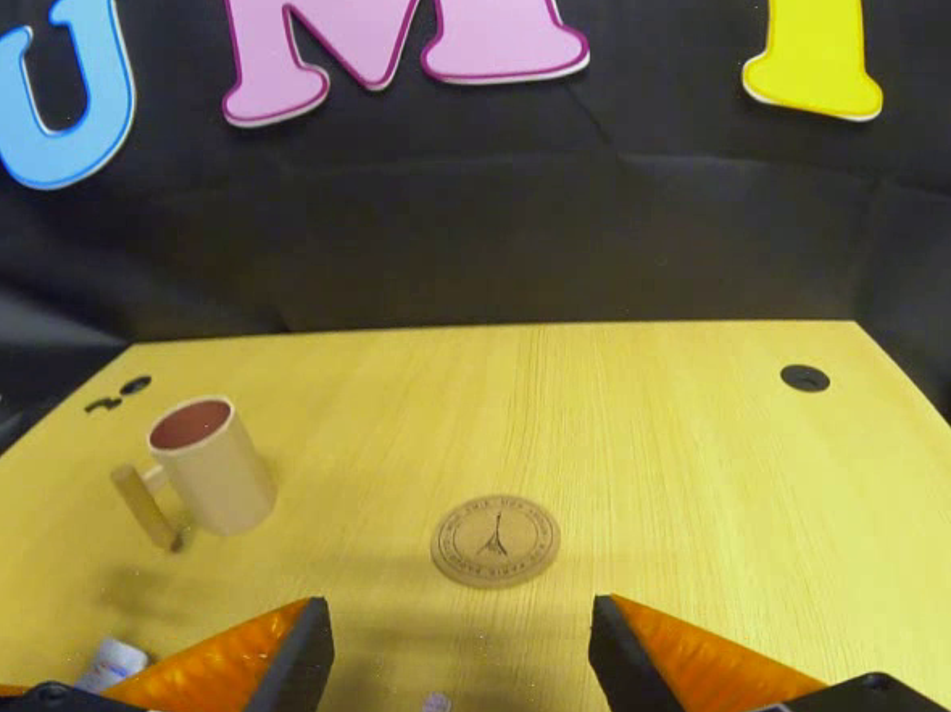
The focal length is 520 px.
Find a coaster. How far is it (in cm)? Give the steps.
Pixel: (495, 540)
Edges: (431, 542), (558, 542)
Size in the image = 558 - 431 = 127 px
Real size ~ 8.7 cm
Depth = focal length * real size / size in the image = 520 * 8.7 / 127 = 35.6 cm
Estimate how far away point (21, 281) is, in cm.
63.9
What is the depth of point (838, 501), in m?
0.29
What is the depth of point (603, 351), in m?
0.54
